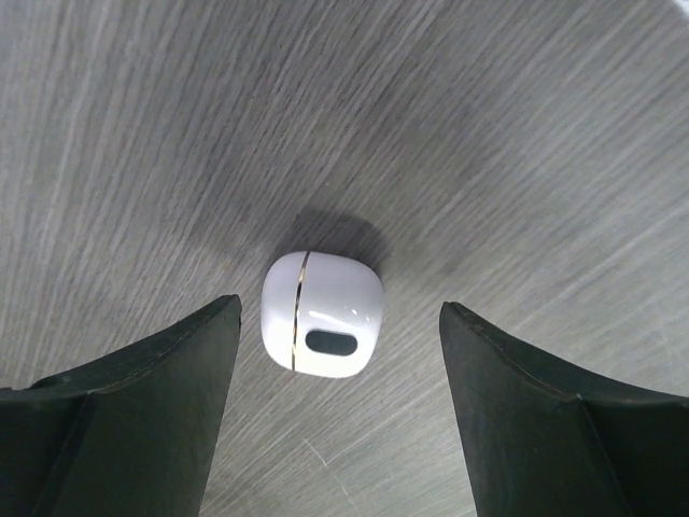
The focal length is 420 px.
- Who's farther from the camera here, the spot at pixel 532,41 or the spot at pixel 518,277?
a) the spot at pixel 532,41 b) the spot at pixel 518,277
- b)
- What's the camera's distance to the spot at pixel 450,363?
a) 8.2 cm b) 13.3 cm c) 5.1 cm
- b)
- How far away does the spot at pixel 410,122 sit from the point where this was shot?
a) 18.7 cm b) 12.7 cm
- b)
